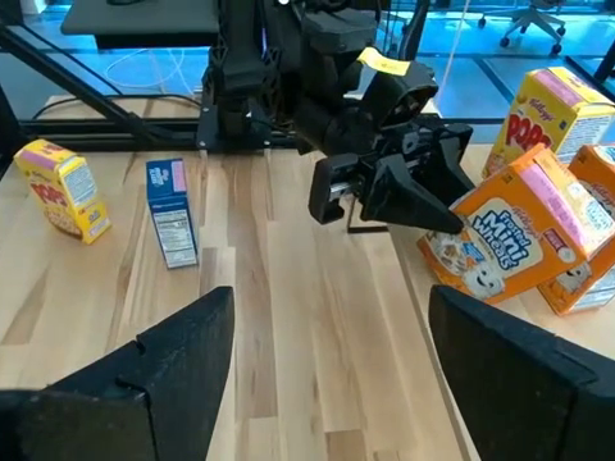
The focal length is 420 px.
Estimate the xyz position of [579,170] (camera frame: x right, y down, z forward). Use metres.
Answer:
(0.202, -0.044, 0.310)

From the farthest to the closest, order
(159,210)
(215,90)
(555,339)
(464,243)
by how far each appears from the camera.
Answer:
(215,90)
(159,210)
(464,243)
(555,339)

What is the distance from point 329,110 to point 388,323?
261 mm

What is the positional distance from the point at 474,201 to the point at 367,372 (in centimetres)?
24.1

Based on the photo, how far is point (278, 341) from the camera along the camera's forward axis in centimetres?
47.4

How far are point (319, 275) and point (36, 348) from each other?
1.102 feet

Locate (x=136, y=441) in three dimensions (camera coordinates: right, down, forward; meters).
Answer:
(-0.023, 0.029, 0.056)

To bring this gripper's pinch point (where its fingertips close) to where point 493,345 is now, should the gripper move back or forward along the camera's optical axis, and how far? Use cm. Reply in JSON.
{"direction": "back", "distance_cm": 3.2}

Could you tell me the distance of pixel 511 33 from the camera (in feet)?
11.387

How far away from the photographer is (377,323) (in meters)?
0.499

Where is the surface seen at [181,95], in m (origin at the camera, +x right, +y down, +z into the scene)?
(-0.251, -0.269, 0.817)

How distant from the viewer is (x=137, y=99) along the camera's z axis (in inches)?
31.73

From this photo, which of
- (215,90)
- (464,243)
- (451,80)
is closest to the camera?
(464,243)

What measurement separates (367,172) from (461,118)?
242.9 centimetres

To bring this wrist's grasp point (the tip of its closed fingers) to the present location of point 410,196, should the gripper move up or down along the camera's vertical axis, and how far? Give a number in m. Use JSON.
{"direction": "up", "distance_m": 0.045}

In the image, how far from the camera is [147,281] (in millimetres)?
516

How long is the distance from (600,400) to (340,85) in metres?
0.351

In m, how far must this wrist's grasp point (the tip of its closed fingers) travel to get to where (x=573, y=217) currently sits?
0.214

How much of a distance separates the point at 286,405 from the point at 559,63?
3592 mm

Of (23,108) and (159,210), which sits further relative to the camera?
(23,108)

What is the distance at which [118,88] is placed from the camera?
0.827 m

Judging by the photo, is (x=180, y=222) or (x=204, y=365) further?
(x=180, y=222)

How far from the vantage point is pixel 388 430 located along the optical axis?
41.4 cm

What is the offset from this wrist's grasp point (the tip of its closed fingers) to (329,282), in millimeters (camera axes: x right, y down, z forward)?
(21, 48, 427)

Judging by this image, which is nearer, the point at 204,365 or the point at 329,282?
the point at 204,365

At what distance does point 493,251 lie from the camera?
298mm

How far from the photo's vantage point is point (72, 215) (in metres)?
0.510
